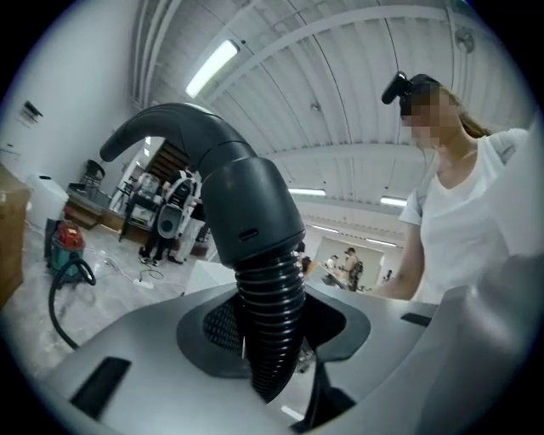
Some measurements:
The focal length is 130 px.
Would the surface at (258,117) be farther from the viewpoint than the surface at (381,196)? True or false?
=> False.
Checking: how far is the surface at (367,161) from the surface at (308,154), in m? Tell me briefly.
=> Around 1.07 m.
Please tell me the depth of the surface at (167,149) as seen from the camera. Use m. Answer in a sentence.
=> I'd estimate 2.75 m.
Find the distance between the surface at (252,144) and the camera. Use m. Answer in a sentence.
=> The surface at (252,144) sits about 2.68 m away.
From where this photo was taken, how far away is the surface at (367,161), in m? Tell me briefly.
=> Estimated at 1.81 m.
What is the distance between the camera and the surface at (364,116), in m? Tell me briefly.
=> 1.18 m, roughly.
